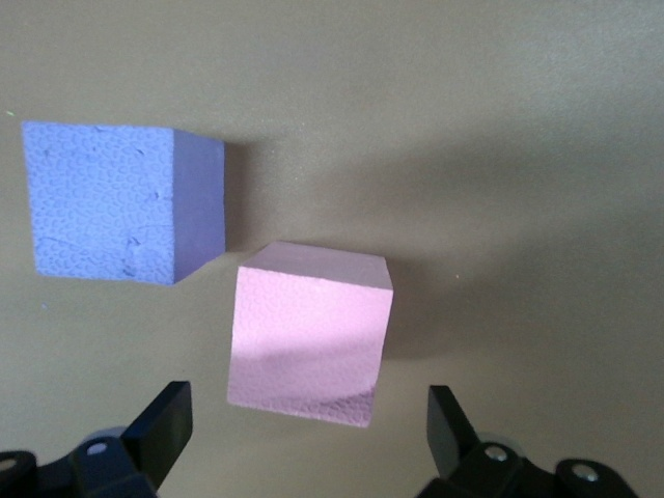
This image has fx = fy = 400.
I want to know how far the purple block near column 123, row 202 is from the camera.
Around 6.1 in.
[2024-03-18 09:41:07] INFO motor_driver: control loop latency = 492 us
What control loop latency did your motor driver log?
The logged control loop latency was 492 us.
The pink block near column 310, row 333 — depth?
Approximately 6.1 in.
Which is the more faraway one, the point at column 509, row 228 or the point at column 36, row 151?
The point at column 509, row 228 is further.
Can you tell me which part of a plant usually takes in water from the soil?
The roots usually take in water from the soil.
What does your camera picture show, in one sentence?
It shows a blue block and a light pink block on a plain greyish surface, with my black gripper fingers at the bottom edge.
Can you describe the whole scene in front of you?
I'm looking at two foam-like blocks, one blue and one light pink, resting on a plain grey-beige surface. Soft shadows stretch to the right of the blocks. The two black fingers of my gripper are visible at the bottom of the view, spread apart.
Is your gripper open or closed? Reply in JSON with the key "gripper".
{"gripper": "open"}
